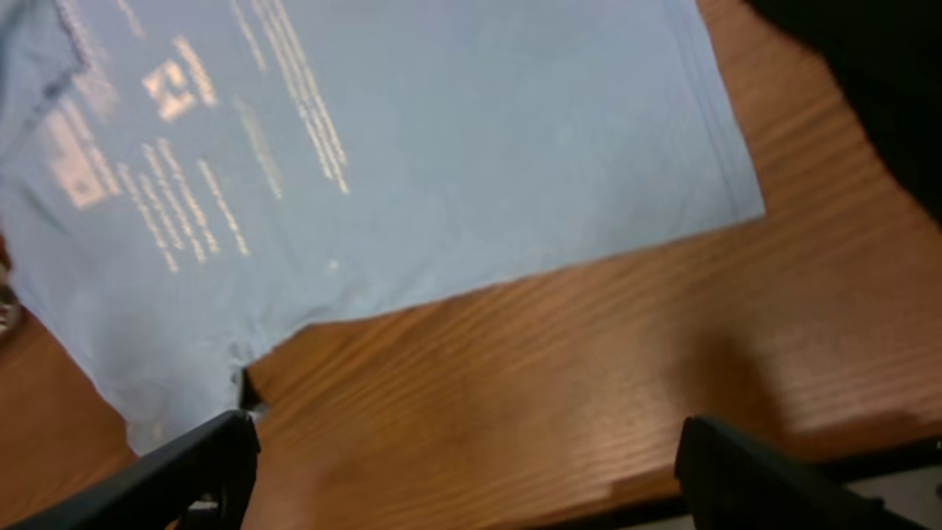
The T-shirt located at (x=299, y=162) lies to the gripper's left.
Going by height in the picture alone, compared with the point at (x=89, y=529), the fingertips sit higher.
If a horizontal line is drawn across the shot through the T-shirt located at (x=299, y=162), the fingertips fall below it.
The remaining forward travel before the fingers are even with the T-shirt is 30.2 cm.
